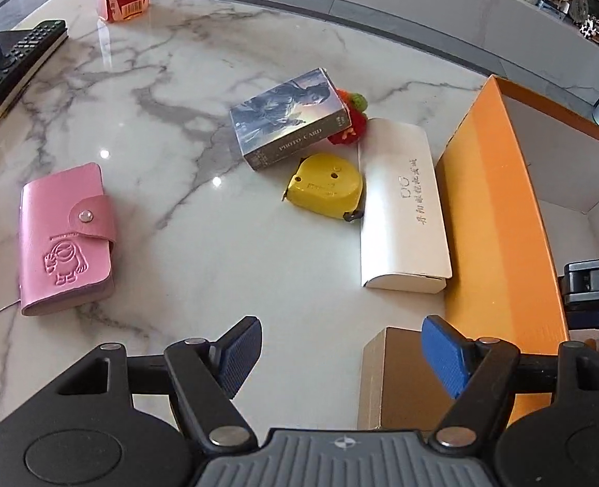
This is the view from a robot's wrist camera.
How far back from the lens is the spot at pixel [107, 28]? A rough figure will do. Answer in a sentence. The spot at pixel [107, 28] sits about 39 cm away.
Nearer to camera: the spot at pixel [123, 2], or the spot at pixel [579, 365]? Answer in a sentence. It looks like the spot at pixel [579, 365] is nearer.
Q: distance between the spot at pixel [108, 353] and the spot at pixel [579, 365]? A rough figure will do. Tell me briefly. Estimated: 12 cm.
Please report the distance between the lens and the spot at pixel [563, 18]. A rough figure will do. Tell me briefly. 123 cm.
Can you tell me which is farther away, the spot at pixel [51, 312] or the spot at pixel [108, 353]? Answer in a sentence. The spot at pixel [51, 312] is further.
